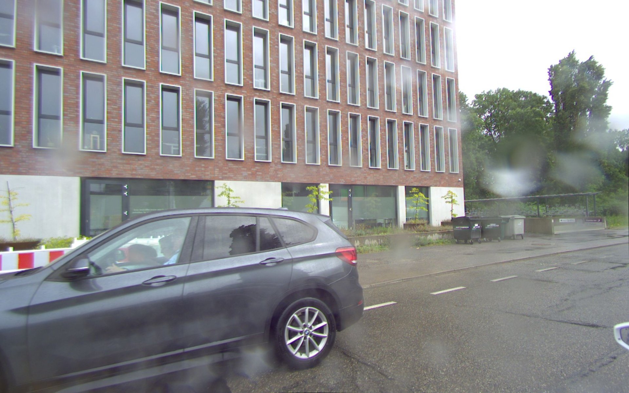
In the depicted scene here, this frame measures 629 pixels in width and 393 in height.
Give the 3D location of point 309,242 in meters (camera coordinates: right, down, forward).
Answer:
(-0.09, 0.46, 3.50)

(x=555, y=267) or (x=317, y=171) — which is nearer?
(x=555, y=267)

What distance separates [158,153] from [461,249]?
501 inches

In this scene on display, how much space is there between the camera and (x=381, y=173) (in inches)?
750

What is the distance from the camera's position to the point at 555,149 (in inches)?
2370

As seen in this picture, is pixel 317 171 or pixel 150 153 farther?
pixel 317 171

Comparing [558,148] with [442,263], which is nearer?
[442,263]

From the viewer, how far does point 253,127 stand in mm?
15296

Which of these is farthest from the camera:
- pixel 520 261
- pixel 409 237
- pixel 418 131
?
pixel 418 131

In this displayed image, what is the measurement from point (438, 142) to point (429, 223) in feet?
20.9

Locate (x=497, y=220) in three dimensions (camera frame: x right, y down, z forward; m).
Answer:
(9.38, 1.07, 16.75)

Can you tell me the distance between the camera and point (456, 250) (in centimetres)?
1236

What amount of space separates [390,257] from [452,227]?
697 cm

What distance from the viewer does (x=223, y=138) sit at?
1462cm

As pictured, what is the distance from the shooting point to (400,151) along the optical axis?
19.8 metres

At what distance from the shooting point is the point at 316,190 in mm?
14637

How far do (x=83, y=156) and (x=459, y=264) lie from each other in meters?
13.7

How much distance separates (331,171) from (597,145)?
58.4m

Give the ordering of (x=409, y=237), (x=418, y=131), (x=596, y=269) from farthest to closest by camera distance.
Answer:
(x=418, y=131) > (x=409, y=237) > (x=596, y=269)

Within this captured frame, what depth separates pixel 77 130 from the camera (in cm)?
1208

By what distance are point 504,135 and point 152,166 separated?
59372 mm

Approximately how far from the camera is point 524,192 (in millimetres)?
50648

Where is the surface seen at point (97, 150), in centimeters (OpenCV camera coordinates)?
(-840, -180, 1237)
